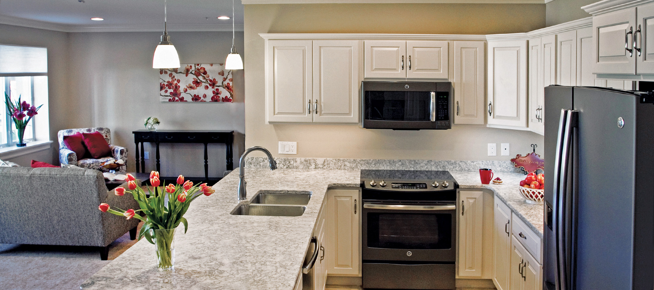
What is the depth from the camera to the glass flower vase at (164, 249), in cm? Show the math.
Opposite edges: (164, 229), (167, 270)
Actual span parallel to the image plane ≈ 14.9 cm
Span in pixels = √((167 - 164)² + (270 - 229)²) = 41 px
Focal length ≈ 490 px
Distance from the camera = focal length × actual span / span in pixels = 490 × 14.9 / 41 = 178.1 cm
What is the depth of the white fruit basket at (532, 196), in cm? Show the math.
Opposite edges: (519, 192), (543, 196)
Actual span parallel to the image plane ≈ 14.3 cm
Span in pixels = √((543 - 519)² + (196 - 192)²) = 24 px
Distance from the camera = focal length × actual span / span in pixels = 490 × 14.3 / 24 = 292.0 cm
